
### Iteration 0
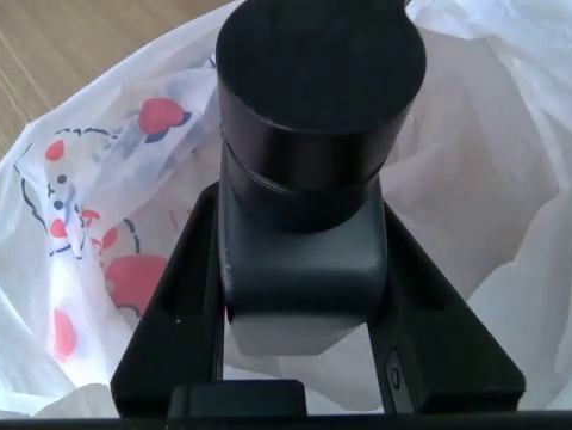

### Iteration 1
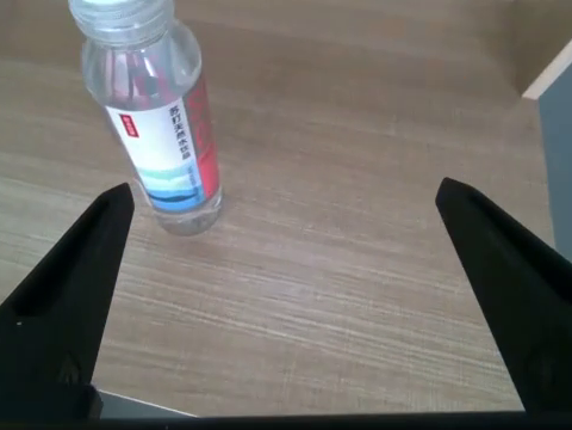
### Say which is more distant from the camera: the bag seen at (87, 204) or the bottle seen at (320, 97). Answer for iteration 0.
bag

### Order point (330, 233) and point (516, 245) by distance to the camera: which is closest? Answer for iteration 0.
point (330, 233)

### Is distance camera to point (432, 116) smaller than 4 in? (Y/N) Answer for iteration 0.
N

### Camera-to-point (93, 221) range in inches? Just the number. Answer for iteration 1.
3.8

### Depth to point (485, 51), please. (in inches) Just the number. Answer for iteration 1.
15.4

